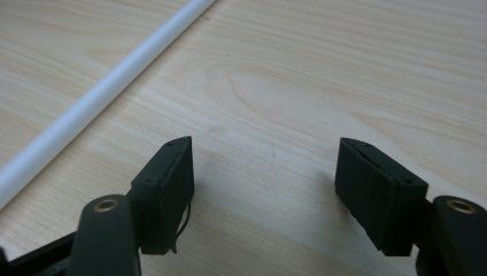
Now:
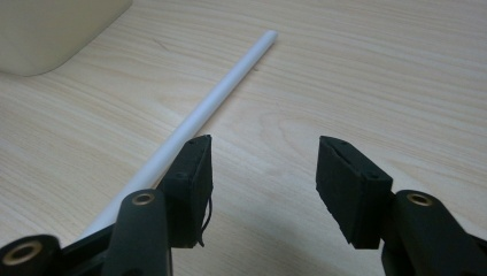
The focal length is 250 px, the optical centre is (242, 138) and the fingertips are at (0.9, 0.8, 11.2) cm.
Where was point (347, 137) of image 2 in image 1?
[306, 89]
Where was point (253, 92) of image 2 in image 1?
[200, 43]
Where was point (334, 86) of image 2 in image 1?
[296, 35]
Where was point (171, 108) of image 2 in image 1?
[103, 62]
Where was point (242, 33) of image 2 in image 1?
out of view
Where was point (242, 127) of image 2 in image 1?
[185, 80]
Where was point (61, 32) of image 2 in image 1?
out of view
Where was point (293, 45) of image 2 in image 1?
out of view
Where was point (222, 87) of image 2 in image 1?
[157, 37]
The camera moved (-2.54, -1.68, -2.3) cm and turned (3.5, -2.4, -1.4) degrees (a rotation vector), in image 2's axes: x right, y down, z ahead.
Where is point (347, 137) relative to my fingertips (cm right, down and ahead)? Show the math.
Match in image 1: (306, 89)
Lens distortion: small
Without the rotation = (306, 89) rotated by (-3.5, 2.4, 1.4) degrees = (318, 106)
Parallax in y = 106 - 137 = -31 px
Pixels from centre = 106 - 138 = -32 px
Depth = (focal length * move down - pixels from centre * move ahead) / parallax = (250 * (-1.68) - (-32) * (-2.3)) / (-31) = (-420 - 73.6) / (-31) = -493.6 / (-31) = 15.9 cm
Right of the camera = (x - centre x) * depth / focal length = (347 - 242) * 15.9 / 250 = 6.7 cm
Down from the camera = (y - centre y) * depth / focal length = (137 - 138) * 15.9 / 250 = -0.1 cm
Offset = (right, down, depth) - fingertips = (6.7, -0.1, 15.9) - (0.9, 0.8, 11.2) = (5.8, -0.9, 4.7) cm
If I closed now, would that point be between the fingertips? no
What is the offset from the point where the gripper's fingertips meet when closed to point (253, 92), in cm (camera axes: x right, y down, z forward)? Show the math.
Match in image 1: (200, 43)
Lens distortion: small
Without the rotation = (200, 43) rotated by (-3.5, 2.4, 1.4) degrees = (214, 60)
Parallax in x = 214 - 253 = -39 px
Pixels from centre = 214 - 242 = -28 px
Depth = (focal length * move right - pixels from centre * move ahead) / parallax = (250 * (-2.54) - (-28) * (-2.3)) / (-39) = (-635 - 64.4) / (-39) = -699.4 / (-39) = 17.9 cm
Right of the camera = (x - centre x) * depth / focal length = (253 - 242) * 17.9 / 250 = 0.8 cm
Down from the camera = (y - centre y) * depth / focal length = (92 - 138) * 17.9 / 250 = -3.3 cm
Offset = (right, down, depth) - fingertips = (0.8, -3.3, 17.9) - (0.9, 0.8, 11.2) = (-0.1, -4.1, 6.7) cm
If I closed now, would that point be between the fingertips? no
